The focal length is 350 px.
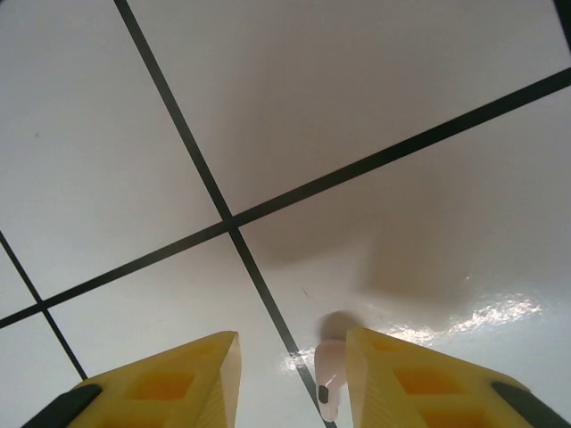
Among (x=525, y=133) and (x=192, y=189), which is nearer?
(x=525, y=133)

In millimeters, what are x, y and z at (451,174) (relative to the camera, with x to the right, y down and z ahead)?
(44, -12, 93)

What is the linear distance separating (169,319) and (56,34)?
105mm

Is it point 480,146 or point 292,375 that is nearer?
point 480,146

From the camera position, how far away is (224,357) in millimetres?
75

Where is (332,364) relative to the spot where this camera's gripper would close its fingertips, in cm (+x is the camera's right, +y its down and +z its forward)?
(1.3, 1.1, 1.6)

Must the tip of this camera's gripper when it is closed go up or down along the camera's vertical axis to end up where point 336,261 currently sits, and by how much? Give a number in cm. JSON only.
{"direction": "up", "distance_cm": 2.1}

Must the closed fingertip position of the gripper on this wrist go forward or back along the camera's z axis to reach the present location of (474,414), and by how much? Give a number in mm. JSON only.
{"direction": "back", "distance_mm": 36}

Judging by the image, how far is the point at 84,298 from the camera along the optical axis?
0.141 m

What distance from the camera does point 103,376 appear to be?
6.8cm

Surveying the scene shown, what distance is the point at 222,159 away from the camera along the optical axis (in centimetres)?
10.9

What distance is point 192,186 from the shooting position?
11.5 cm

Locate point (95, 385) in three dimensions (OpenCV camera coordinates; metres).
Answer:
(-0.035, 0.031, 0.065)

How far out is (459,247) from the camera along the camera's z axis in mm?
97

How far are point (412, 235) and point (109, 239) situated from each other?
0.347 ft

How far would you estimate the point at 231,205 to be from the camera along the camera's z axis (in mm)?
113

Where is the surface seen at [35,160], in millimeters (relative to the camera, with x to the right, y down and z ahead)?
(-93, -22, 130)

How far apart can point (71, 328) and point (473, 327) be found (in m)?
0.153

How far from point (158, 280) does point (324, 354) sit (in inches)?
2.54

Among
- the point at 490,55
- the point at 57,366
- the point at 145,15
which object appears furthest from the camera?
the point at 57,366

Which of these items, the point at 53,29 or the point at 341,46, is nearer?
the point at 341,46

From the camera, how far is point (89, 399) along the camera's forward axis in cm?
6.0

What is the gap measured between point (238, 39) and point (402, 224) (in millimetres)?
70

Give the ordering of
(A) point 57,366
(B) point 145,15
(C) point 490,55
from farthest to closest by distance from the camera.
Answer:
(A) point 57,366, (B) point 145,15, (C) point 490,55

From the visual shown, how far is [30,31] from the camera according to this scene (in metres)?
0.116

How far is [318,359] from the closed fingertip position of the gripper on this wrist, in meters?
0.025

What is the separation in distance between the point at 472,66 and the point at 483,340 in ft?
0.248
